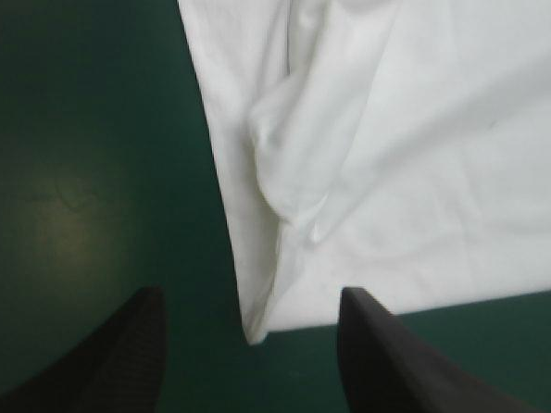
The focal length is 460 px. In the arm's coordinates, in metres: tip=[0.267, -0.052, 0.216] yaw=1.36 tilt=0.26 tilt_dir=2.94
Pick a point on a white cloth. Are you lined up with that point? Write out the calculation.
White cloth: pixel (381, 127)
Going straight down, the gripper lands at: (253, 234)
Gap right in the image ≈ 0.070 m
Gap up in the image ≈ 0.056 m
Image right, in the arm's axes = (cos(yaw), sin(yaw)) = (cos(1.36), sin(1.36)) = (0.209, 0.978)
Image up, in the arm's axes = (-sin(yaw), cos(yaw)) = (-0.978, 0.209)
Move = gap right × image right + gap up × image up = 0.070 × (0.209, 0.978) + 0.056 × (-0.978, 0.209) = (-0.040, 0.080) m
New position = tip + move = (0.267, -0.052) + (-0.040, 0.080) = (0.227, 0.028) m
Distance to move = √((-0.040)² + 0.080²) = 0.089 m
Lined up (within 0.02 m)? 0.089 ≥ 0.02, so no
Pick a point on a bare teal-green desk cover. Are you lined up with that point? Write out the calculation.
Bare teal-green desk cover: pixel (89, 194)
Going straight down, the gripper lands at: (253, 234)
Gap right in the image ≈ -0.089 m
Gap up in the image ≈ 0.024 m
Image right, in the arm's axes = (cos(yaw), sin(yaw)) = (cos(1.36), sin(1.36)) = (0.209, 0.978)
Image up, in the arm's axes = (-sin(yaw), cos(yaw)) = (-0.978, 0.209)
Move = gap right × image right + gap up × image up = -0.089 × (0.209, 0.978) + 0.024 × (-0.978, 0.209) = (-0.042, -0.082) m
New position = tip + move = (0.267, -0.052) + (-0.042, -0.082) = (0.225, -0.134) m
Distance to move = √((-0.042)² + (-0.082)²) = 0.092 m
Lined up (within 0.02 m)? 0.092 ≥ 0.02, so no
